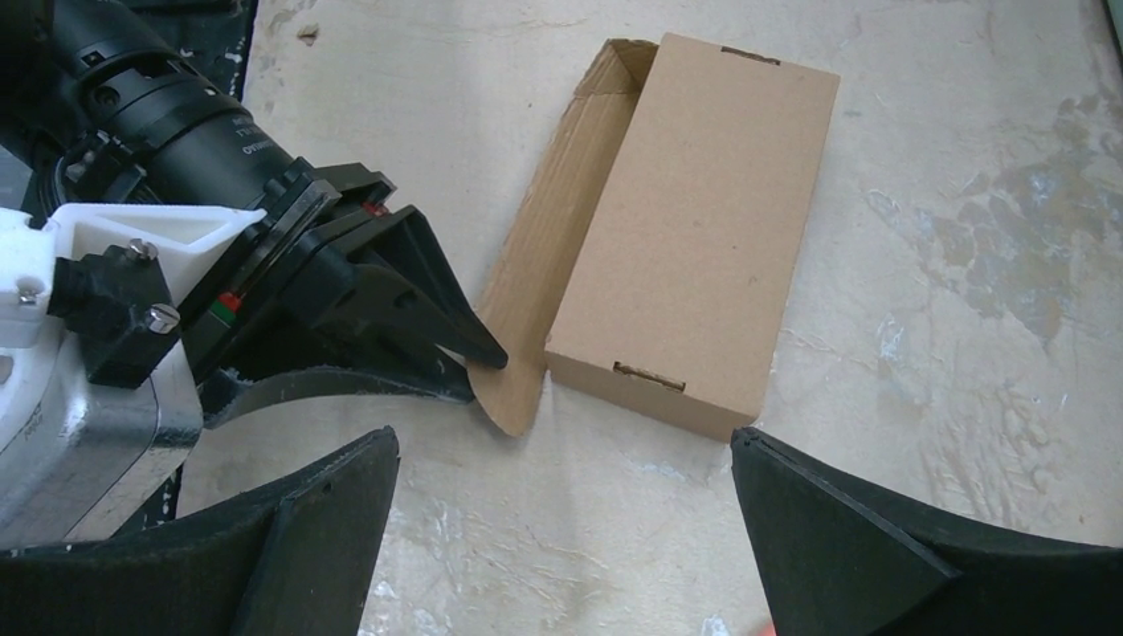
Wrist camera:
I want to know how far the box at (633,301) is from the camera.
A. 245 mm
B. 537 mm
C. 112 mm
A
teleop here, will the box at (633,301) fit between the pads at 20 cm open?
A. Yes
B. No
A
